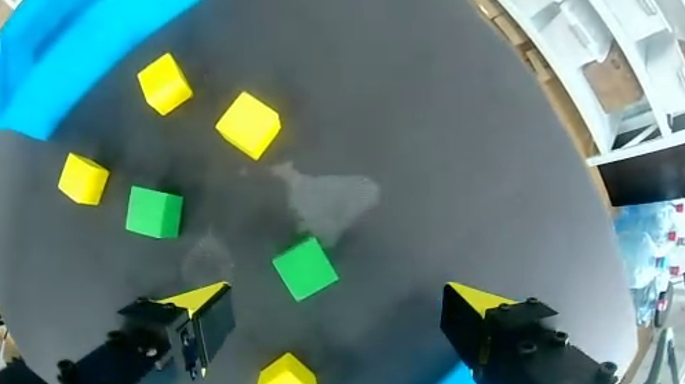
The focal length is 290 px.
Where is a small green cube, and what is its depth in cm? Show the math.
Pixel: (306, 271)
Endpoints: (292, 246), (317, 291)
Size in the image = sqrt((317 - 292)^2 + (291 - 246)^2) = 51 px
Physical size: about 3.0 cm
Distance from the camera = focal length * physical size / size in the image = 290 * 3.0 / 51 = 17.1 cm
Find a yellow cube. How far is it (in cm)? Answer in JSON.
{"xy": [248, 125], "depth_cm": 17.0}
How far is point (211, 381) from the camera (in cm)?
16.9
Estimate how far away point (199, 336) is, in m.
0.070
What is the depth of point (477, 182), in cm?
21.5
